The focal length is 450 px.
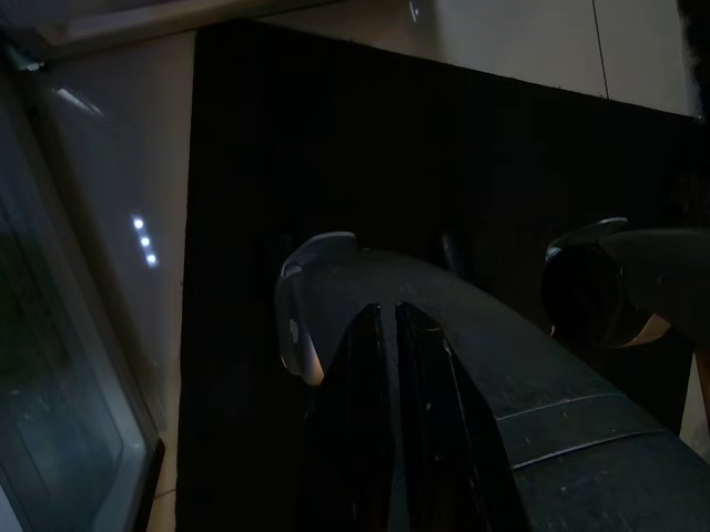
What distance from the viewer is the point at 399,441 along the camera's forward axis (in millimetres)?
80

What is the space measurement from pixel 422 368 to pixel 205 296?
0.529m

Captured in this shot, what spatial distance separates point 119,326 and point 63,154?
19.8 centimetres

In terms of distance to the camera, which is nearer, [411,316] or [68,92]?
[411,316]

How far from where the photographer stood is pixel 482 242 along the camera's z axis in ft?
2.182

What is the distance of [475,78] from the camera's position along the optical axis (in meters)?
0.656

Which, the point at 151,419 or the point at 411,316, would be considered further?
the point at 151,419

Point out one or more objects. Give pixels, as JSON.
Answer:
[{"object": "black mat", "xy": [245, 222]}]

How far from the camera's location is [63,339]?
0.437m

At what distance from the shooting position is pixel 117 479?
45.5cm

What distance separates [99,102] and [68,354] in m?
0.273

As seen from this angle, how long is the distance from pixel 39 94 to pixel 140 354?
0.990ft

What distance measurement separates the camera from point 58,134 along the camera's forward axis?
1.574ft

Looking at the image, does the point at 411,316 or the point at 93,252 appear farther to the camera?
the point at 93,252

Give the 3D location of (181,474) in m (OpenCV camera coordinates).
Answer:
(-0.230, 0.274, 0.585)

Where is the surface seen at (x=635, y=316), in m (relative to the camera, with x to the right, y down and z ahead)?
(0.182, 0.034, 0.297)

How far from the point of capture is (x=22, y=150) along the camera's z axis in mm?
454

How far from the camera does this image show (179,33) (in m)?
0.524
